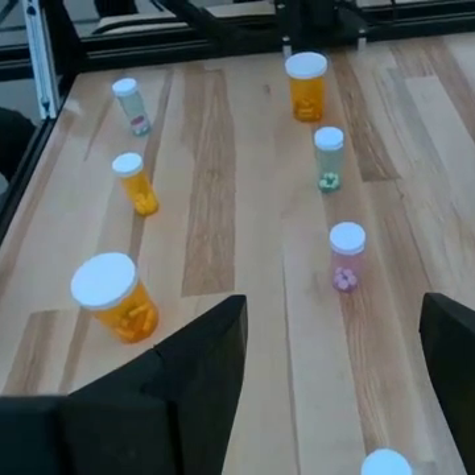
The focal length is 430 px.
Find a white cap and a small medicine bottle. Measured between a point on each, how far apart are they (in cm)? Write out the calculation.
White cap: pixel (103, 281), depth ≈ 30.1 cm
Small medicine bottle: pixel (124, 87), depth ≈ 47.5 cm
Offset in the image plane ≈ 20.6 cm
Depth offset = 47.5 − 30.1 = 17.4 cm
Distance = √(offset in the image plane² + depth offset²) = √(20.6² + 17.4²) = 27.0 cm
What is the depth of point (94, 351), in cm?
34.0
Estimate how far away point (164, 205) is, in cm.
43.9
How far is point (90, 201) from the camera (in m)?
0.450
